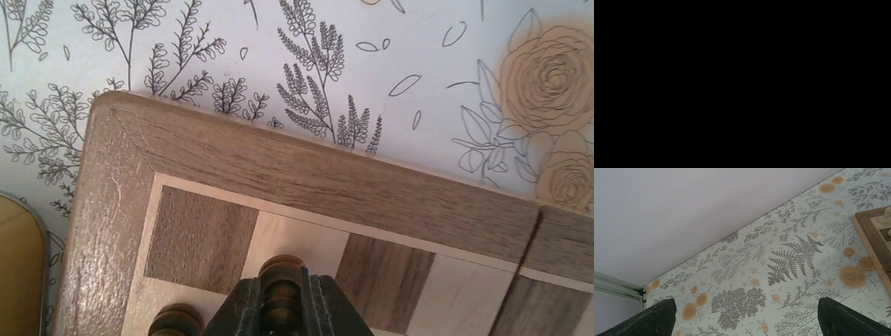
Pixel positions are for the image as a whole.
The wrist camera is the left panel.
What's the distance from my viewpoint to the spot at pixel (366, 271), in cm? Looks like 11.6 cm.
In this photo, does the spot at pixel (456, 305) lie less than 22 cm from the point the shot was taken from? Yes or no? Yes.
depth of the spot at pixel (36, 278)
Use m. It's about 0.124 m away.
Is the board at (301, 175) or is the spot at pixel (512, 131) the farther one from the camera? The farther one is the spot at pixel (512, 131).
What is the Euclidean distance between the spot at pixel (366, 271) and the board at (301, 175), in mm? That's roughly 38 mm.
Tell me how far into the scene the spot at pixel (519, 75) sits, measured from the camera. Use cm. I'd estimate 13.4 cm.
